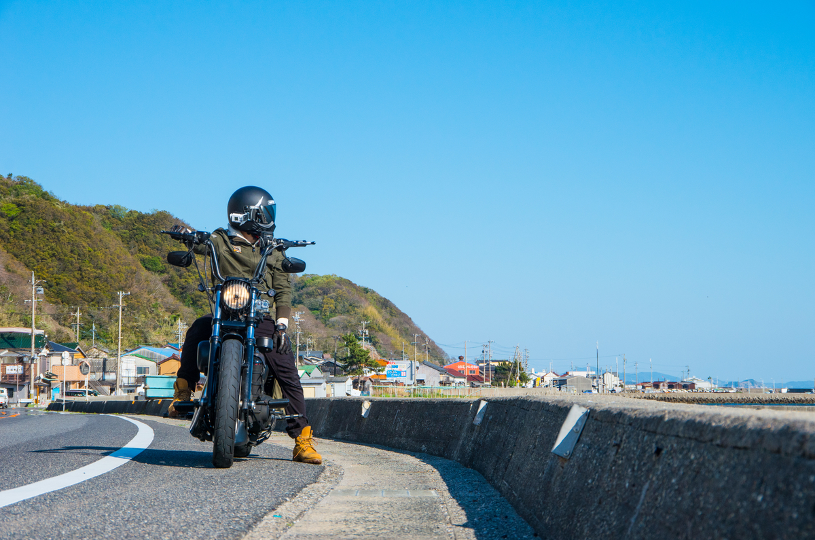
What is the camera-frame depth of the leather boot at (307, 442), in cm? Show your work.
Opposite edges: (307, 425), (307, 463)
Real size across the line of sight ≈ 20.4 cm
Size in pixels = 463 - 425 = 38 px
Focal length ≈ 1620 px
Distance = focal length · real size / size in pixels = 1620 · 20.4 / 38 = 869.7 cm
